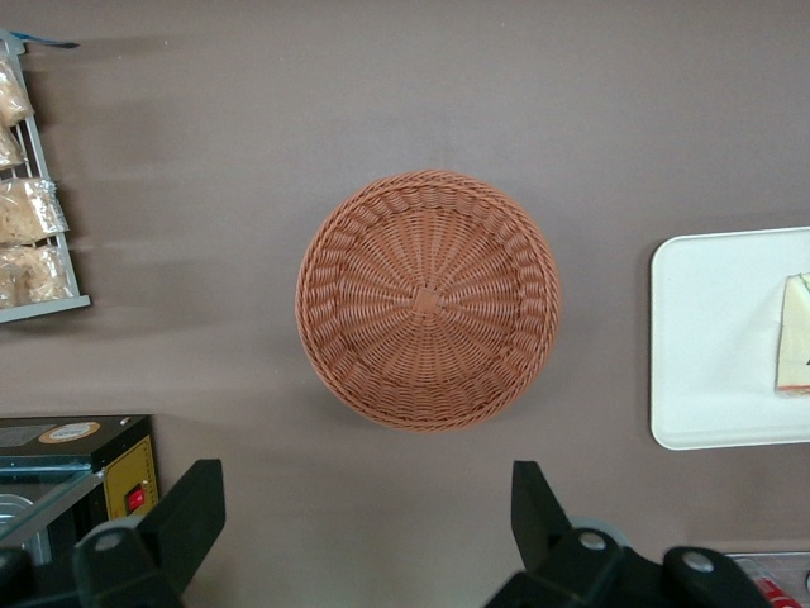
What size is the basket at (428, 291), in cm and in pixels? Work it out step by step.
Actual size ≈ 29.1 cm
Edge pixels: (335, 394), (520, 208)
Apparent size = √((520 - 335)² + (394 - 208)²) = 262 px
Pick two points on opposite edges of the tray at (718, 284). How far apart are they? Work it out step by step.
Actual size ≈ 26.3 cm
Edge pixels: (730, 233), (730, 446)
Apparent size = 446 - 233 = 213 px
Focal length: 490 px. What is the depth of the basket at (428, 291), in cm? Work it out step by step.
Distance = focal length × actual size / apparent size = 490 × 29.1 / 262 = 54.4 cm
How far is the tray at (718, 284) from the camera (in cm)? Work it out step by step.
Distance = focal length × actual size / apparent size = 490 × 26.3 / 213 = 60.5 cm
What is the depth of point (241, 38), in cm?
55.8
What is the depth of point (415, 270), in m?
0.579
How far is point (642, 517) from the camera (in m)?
0.633
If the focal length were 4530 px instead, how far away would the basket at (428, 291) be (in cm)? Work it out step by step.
Distance = focal length × actual size / apparent size = 4530 × 29.1 / 262 = 503.1 cm
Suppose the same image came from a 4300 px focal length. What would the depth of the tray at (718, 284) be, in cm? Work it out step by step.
Distance = focal length × actual size / apparent size = 4300 × 26.3 / 213 = 530.9 cm
